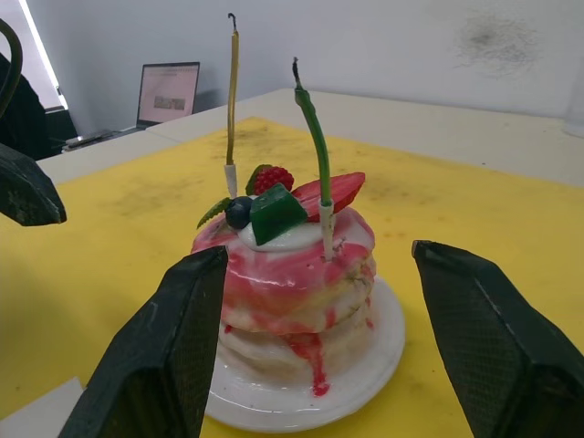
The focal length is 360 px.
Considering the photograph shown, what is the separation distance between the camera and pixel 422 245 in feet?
0.32

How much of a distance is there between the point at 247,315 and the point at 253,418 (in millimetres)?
43

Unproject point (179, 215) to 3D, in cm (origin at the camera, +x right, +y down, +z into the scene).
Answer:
(-10.3, -0.1, 32.6)

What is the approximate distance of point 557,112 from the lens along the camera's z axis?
531mm

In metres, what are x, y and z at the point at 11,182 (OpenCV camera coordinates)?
(-0.108, -0.013, 0.136)

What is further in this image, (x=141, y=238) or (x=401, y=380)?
(x=141, y=238)

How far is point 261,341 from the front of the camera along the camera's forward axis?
0.475 feet

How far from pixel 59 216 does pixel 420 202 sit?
26.8cm

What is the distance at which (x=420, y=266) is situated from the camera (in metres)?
0.10

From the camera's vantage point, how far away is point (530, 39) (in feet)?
1.71

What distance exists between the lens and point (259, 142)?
0.49m

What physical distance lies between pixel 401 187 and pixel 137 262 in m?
0.24

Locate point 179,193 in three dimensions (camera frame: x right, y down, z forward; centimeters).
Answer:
(-11.7, -2.4, 36.9)

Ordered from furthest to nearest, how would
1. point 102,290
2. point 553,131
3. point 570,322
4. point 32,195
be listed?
point 553,131 > point 102,290 > point 570,322 > point 32,195

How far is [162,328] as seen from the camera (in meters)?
0.06

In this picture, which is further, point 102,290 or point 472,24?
point 472,24

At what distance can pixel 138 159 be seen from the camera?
48.0 centimetres

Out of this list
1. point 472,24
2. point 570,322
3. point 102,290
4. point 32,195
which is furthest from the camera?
point 472,24

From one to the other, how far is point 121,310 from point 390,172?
0.28 metres

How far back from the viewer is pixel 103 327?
0.679 feet

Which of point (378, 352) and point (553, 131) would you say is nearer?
point (378, 352)

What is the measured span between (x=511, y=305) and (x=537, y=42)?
0.62 meters

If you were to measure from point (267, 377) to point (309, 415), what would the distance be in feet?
0.07
